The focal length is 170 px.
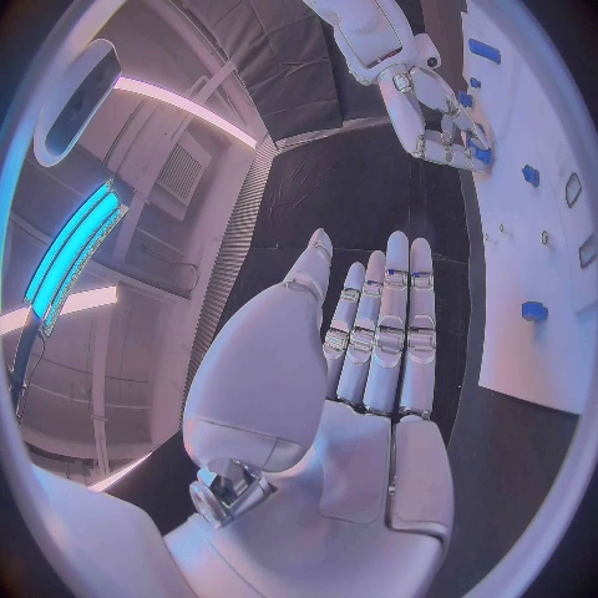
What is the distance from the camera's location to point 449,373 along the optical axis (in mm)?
482

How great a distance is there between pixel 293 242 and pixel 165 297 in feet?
5.278

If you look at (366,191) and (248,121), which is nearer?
(366,191)

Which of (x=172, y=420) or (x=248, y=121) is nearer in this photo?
(x=172, y=420)

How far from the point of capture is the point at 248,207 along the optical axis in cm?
131.5

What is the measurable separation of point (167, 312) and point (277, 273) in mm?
1560

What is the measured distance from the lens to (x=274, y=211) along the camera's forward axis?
43.61 inches

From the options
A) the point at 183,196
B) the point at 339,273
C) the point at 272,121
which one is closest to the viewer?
the point at 339,273

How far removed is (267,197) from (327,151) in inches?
20.61

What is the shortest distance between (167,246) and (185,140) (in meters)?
1.167

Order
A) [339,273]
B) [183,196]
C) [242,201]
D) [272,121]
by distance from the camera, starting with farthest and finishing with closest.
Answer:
1. [183,196]
2. [242,201]
3. [272,121]
4. [339,273]

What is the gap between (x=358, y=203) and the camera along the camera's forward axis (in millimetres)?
816

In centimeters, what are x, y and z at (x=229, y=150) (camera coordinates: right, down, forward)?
(-103.4, -176.0, 194.1)

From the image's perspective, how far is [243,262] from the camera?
1.169m

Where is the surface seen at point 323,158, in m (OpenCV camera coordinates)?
(0.152, -0.794, 1.006)

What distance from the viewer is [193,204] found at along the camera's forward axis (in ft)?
6.067

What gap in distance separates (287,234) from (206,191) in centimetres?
169.6

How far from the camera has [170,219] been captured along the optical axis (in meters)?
1.670

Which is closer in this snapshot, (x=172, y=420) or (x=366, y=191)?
(x=366, y=191)

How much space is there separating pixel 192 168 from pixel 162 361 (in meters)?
1.999

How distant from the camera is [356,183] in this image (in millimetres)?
842

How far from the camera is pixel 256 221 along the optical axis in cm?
120.0

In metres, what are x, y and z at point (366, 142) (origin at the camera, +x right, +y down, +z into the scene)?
(0.430, -0.836, 0.871)
